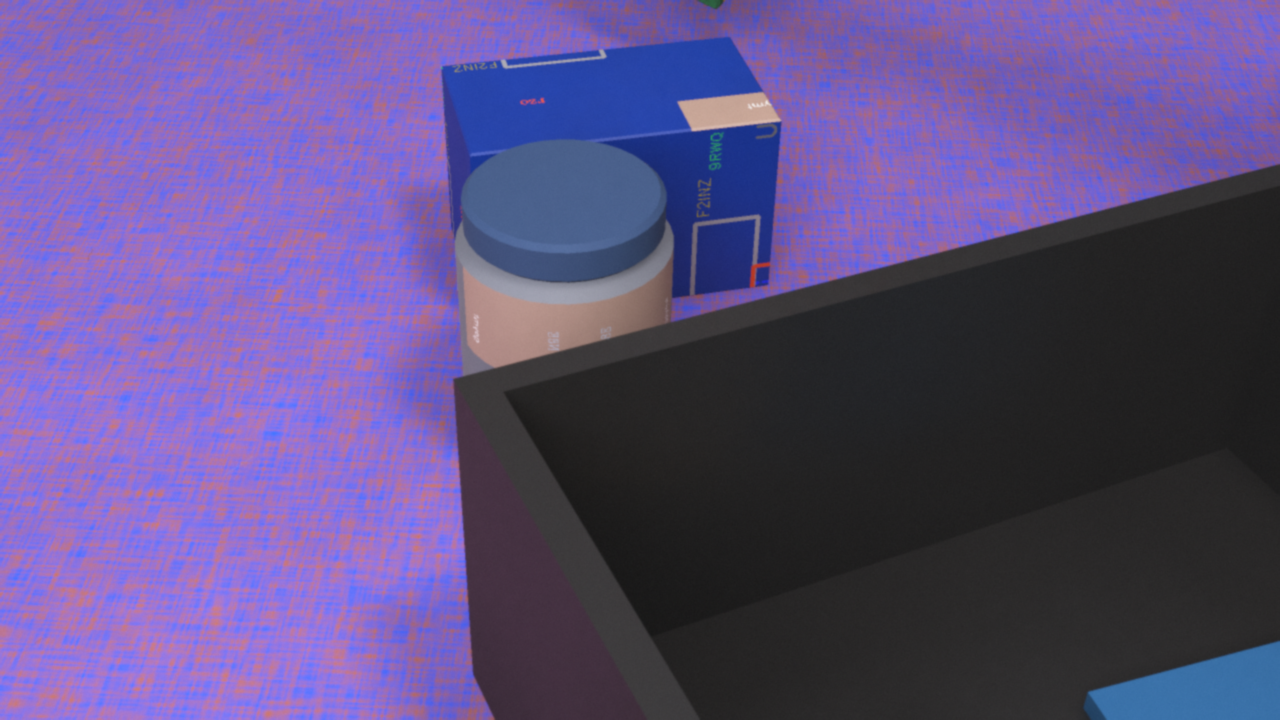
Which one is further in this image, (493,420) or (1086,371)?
(1086,371)

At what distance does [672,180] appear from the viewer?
64.6cm

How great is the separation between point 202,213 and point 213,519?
19.5 centimetres

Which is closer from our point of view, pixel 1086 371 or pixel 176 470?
pixel 1086 371

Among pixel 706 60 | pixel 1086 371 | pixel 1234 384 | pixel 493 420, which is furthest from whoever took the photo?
pixel 706 60

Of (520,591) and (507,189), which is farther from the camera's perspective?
(507,189)

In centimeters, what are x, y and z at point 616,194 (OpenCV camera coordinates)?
(-0.8, -5.5, 55.3)

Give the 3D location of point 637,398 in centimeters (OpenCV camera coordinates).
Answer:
(-0.1, 1.1, 46.8)

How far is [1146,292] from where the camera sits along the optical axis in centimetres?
53.7

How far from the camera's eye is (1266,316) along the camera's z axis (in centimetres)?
57.2

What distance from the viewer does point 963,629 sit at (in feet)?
1.766

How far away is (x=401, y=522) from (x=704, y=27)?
39.1cm

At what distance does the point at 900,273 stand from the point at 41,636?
295 mm

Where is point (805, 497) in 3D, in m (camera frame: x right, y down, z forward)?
(0.052, 0.043, 0.525)

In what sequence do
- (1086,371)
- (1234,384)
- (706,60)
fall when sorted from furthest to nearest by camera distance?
1. (706,60)
2. (1234,384)
3. (1086,371)

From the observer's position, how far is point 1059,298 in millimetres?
520

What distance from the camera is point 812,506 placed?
1.736ft

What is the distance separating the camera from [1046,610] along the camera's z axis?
0.545 m

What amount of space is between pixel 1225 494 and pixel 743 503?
0.192 metres

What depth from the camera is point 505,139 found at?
62.5cm

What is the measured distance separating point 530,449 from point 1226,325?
0.269m

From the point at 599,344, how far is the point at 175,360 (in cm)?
24.9

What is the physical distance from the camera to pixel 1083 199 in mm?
747
